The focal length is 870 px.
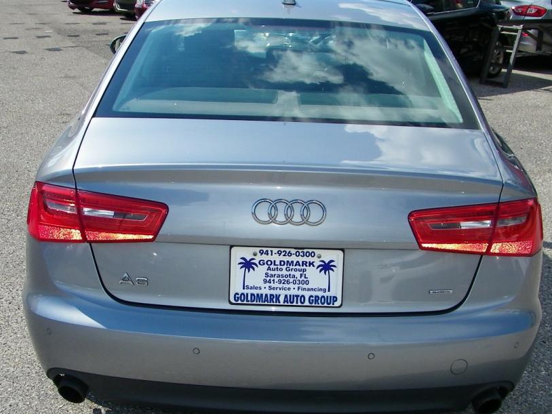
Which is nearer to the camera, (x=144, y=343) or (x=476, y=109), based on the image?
(x=144, y=343)

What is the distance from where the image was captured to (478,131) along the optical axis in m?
3.33

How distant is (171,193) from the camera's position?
2.82 metres

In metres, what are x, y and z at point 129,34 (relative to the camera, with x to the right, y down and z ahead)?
(-0.67, -0.79, 4.07)

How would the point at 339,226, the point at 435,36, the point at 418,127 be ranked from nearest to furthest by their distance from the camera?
1. the point at 339,226
2. the point at 418,127
3. the point at 435,36

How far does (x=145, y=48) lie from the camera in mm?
3799

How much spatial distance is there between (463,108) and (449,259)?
89 centimetres

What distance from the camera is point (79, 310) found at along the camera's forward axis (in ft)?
9.49

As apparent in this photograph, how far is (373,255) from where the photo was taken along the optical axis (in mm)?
2806

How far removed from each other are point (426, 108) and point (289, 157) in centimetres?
85

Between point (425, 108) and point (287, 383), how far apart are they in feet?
4.30

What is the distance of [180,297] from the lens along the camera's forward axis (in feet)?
9.32

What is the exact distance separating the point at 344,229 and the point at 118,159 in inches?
31.3

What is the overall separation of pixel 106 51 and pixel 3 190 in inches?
380

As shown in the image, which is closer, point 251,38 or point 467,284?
point 467,284

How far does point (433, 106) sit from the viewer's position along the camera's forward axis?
11.5ft

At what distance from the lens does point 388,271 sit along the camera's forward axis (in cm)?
282

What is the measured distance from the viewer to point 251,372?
2.78 m

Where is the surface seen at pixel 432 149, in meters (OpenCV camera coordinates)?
(0.55, -0.20, 3.07)

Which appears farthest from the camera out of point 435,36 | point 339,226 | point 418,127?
point 435,36

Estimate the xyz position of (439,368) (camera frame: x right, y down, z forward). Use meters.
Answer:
(0.54, 0.54, 2.84)

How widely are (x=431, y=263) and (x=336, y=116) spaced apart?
77cm
